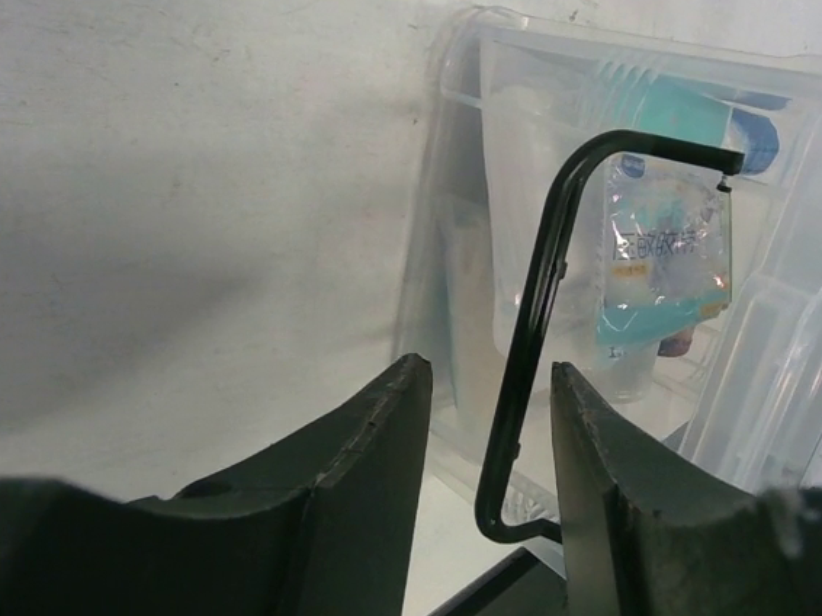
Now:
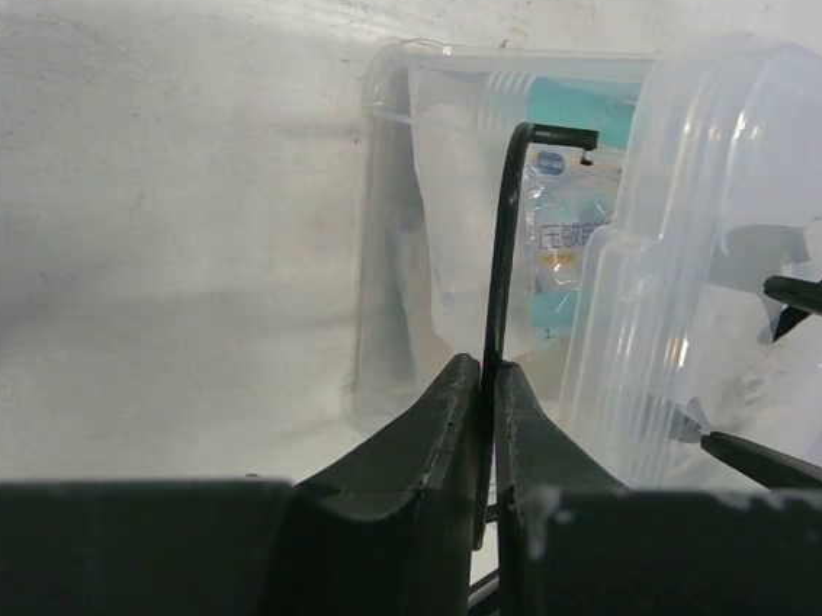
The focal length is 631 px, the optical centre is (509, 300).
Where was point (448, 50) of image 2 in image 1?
[526, 22]
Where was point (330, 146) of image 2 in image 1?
[388, 126]
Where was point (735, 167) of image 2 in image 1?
out of view
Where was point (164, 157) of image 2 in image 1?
[207, 137]
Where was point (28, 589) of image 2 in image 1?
on the gripper
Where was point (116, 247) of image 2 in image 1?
[145, 245]
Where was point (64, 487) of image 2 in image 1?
on the gripper
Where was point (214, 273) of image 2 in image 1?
[252, 274]
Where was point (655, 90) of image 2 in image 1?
out of view
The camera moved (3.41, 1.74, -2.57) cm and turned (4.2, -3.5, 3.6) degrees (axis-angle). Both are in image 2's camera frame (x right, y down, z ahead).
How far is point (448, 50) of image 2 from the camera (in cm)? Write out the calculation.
Same point in image 1: (526, 22)
Lens distortion: small
Corrected for the turn = (526, 22) rotated by (-4.2, 3.5, -3.6) degrees = (548, 73)
Parallax in x = 548 − 448 = 100 px
Pixels from centre = 548 − 509 = 39 px
Depth = (focal length × move right − pixels from centre × move ahead) / parallax = (631 × 3.41 − 39 × (-2.57)) / 100 = (2151.71 − (-100.23)) / 100 = 2251.94 / 100 = 22.5 cm
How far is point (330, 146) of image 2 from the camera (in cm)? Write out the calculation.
Same point in image 1: (388, 126)
Lens distortion: small
Corrected for the turn = (388, 126) rotated by (-4.2, 3.5, -3.6) degrees = (420, 183)
Parallax in x = 420 − 330 = 90 px
Pixels from centre = 420 − 509 = -89 px
Depth = (focal length × move right − pixels from centre × move ahead) / parallax = (631 × 3.41 − (-89) × (-2.57)) / 90 = (2151.71 − 228.73) / 90 = 1922.98 / 90 = 21.4 cm
